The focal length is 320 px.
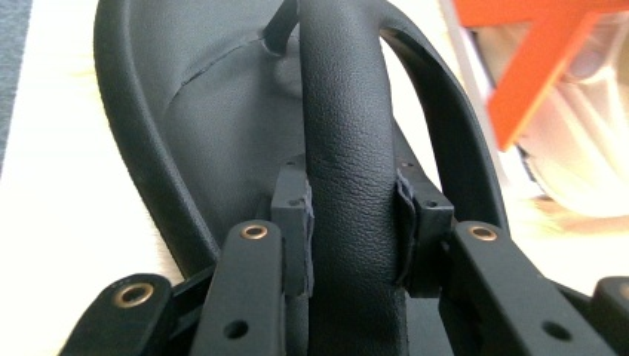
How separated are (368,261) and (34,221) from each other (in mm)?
125

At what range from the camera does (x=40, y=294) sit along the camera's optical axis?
114mm

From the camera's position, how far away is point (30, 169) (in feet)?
0.408

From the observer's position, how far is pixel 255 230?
73 mm

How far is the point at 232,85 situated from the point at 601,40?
0.720 ft

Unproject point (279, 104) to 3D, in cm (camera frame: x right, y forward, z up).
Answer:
(-1.5, 14.0, 3.2)

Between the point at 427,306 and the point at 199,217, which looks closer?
the point at 199,217

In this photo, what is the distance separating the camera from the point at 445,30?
0.265 metres

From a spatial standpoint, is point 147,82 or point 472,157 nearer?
point 147,82

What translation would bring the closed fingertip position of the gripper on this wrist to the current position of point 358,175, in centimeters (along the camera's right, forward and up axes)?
(0.1, -2.8, 0.3)

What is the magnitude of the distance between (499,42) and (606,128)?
0.092 meters

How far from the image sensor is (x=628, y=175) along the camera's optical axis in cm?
19.2

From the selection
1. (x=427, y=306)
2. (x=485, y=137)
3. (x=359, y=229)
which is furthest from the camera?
(x=485, y=137)

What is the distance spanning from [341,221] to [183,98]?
0.224 ft

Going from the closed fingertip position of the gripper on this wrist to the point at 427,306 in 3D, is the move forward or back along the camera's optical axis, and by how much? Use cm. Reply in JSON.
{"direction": "forward", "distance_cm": 2.6}

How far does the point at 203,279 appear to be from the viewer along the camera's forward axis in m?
0.069

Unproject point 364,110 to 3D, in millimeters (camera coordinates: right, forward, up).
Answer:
(13, 87, 18)

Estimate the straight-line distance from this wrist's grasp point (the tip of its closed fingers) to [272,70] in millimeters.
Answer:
66

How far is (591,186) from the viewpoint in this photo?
0.204m

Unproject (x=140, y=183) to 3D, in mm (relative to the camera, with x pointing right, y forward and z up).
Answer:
(-48, 88, -1)

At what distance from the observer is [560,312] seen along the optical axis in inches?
1.97

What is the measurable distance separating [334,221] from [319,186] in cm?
1.0

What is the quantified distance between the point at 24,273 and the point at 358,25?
14.1cm

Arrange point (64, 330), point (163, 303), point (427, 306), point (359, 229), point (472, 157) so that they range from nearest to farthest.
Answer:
point (163, 303), point (359, 229), point (64, 330), point (427, 306), point (472, 157)

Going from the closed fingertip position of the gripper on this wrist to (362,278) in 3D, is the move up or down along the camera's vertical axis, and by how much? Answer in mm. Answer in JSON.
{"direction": "down", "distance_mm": 24}

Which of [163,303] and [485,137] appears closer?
[163,303]

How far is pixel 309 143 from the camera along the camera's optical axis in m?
0.088
